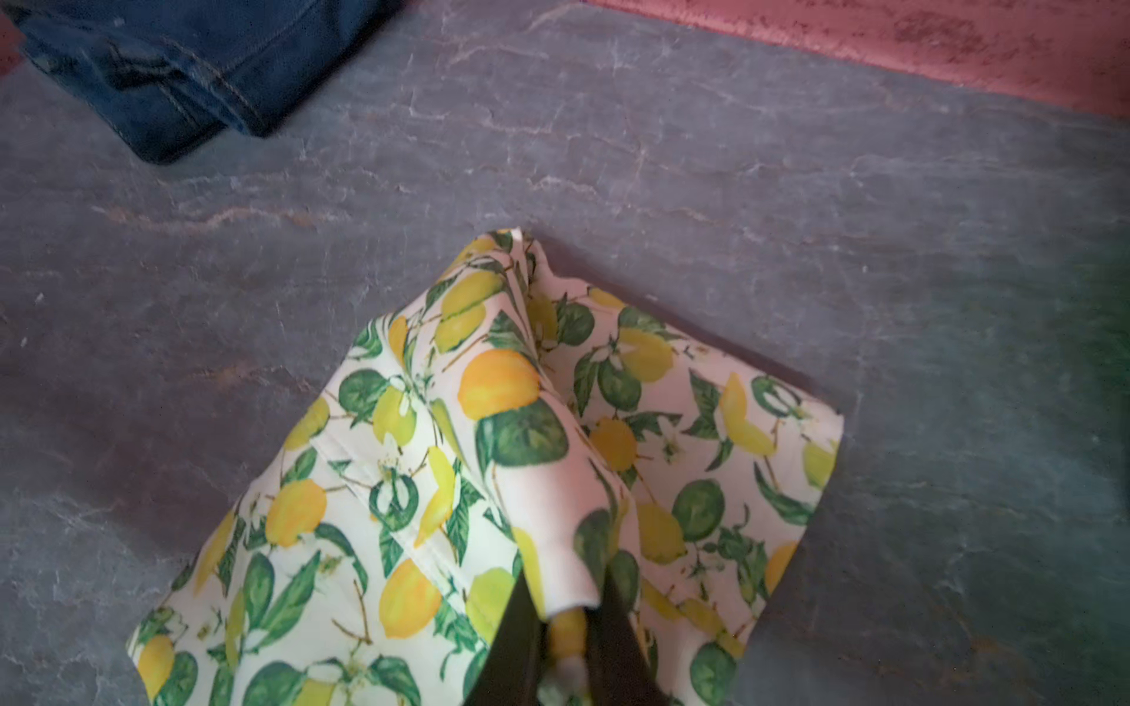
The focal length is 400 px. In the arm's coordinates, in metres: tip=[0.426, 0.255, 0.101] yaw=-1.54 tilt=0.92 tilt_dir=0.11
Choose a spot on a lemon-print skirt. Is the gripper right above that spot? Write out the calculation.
Lemon-print skirt: at (527, 432)
Going straight down, the gripper lands at: (553, 570)
Error right in the picture ≈ -0.003 m
Error up in the picture ≈ 0.026 m
Picture right, in the arm's axes = (cos(yaw), sin(yaw)) = (cos(-1.54), sin(-1.54)) = (0.031, -1.000)
Picture up, in the arm's axes = (-sin(yaw), cos(yaw)) = (1.000, 0.031)
Move = error right · picture right + error up · picture up = -0.003 · (0.031, -1.000) + 0.026 · (1.000, 0.031) = (0.026, 0.004) m
Target = tip + move = (0.426, 0.255) + (0.026, 0.004) = (0.452, 0.259) m
Distance to move = √(0.026² + 0.004²) = 0.026 m
Lined up (within 0.02 m)? 0.026 ≥ 0.02, so no
